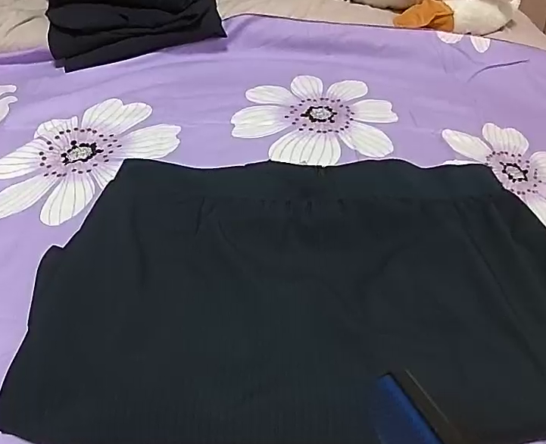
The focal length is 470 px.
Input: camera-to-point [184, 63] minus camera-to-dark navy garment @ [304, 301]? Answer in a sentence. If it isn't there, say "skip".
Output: The gap is 368mm.
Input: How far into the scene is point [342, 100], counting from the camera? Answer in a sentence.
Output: Point [342, 100] sits about 694mm away.
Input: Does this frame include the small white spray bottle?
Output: No.
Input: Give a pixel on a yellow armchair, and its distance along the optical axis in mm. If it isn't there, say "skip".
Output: skip
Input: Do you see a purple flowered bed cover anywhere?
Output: Yes.
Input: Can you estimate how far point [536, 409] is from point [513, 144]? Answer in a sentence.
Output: They're about 472mm apart.
